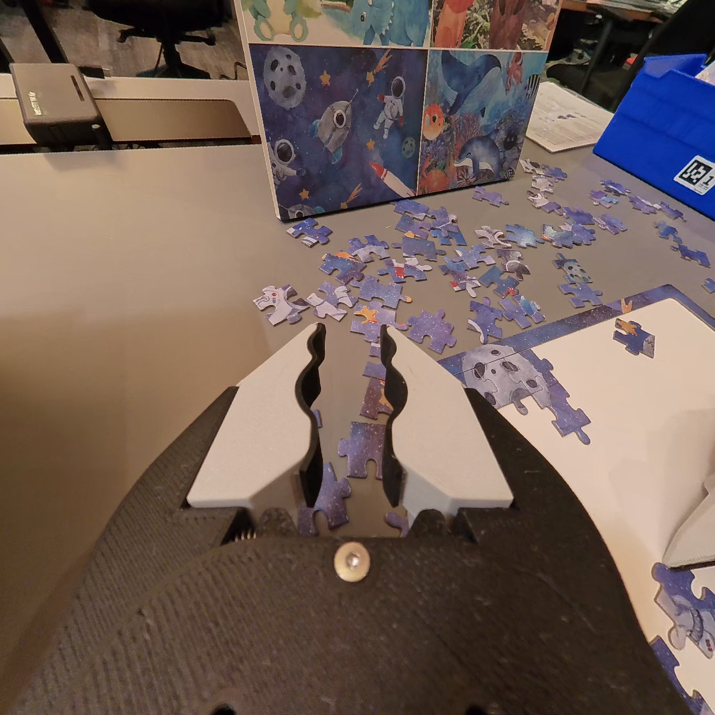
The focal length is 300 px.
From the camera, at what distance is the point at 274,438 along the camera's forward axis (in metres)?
0.08

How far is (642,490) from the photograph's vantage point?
18.2 centimetres

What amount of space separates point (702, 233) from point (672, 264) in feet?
0.36

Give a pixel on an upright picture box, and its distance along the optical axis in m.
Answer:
[390, 112], 0.260 m

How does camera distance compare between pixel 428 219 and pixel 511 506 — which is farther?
pixel 428 219

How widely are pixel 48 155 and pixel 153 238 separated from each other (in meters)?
0.15

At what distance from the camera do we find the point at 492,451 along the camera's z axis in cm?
7.4

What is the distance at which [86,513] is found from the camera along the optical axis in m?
0.14

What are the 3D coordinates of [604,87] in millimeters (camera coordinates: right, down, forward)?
(1307, -1427, 1587)

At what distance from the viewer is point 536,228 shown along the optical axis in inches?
12.72

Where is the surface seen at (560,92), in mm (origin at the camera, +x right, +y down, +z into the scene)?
(404, -527, 597)

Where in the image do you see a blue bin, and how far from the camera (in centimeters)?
[657, 112], 38.2 centimeters

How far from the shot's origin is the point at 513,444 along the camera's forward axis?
7.6cm

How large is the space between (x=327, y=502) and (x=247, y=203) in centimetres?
26.3

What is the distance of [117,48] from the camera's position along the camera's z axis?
2087mm

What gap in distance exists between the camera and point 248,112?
0.37 metres

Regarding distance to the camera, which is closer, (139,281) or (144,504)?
(144,504)

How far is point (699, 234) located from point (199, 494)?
570 mm

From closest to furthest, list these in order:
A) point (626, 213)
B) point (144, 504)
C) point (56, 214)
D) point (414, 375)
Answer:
point (144, 504) → point (414, 375) → point (56, 214) → point (626, 213)
